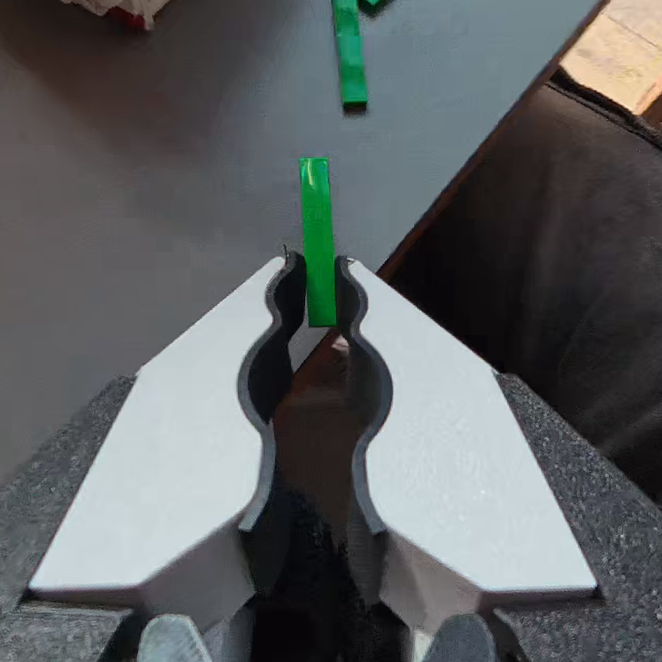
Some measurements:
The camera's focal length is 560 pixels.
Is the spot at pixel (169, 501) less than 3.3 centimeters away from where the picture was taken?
no
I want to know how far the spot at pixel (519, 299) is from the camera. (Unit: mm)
333
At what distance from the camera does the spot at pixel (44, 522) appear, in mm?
71
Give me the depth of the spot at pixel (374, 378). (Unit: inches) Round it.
4
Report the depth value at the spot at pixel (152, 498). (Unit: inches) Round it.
3
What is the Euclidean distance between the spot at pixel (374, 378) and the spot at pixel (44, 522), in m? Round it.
0.06
